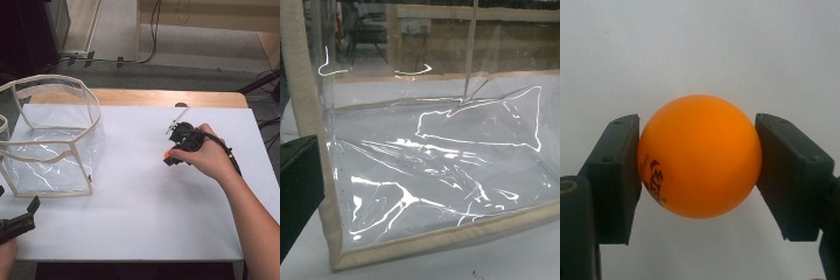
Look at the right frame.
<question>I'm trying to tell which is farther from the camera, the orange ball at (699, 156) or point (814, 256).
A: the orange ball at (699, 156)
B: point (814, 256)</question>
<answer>B</answer>
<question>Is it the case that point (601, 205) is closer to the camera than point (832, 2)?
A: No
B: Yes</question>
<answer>B</answer>
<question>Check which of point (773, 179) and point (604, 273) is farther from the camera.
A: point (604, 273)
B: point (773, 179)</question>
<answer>A</answer>
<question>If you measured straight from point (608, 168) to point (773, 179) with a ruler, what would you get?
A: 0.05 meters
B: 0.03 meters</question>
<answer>A</answer>
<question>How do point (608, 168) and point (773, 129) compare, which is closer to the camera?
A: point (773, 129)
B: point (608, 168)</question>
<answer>B</answer>
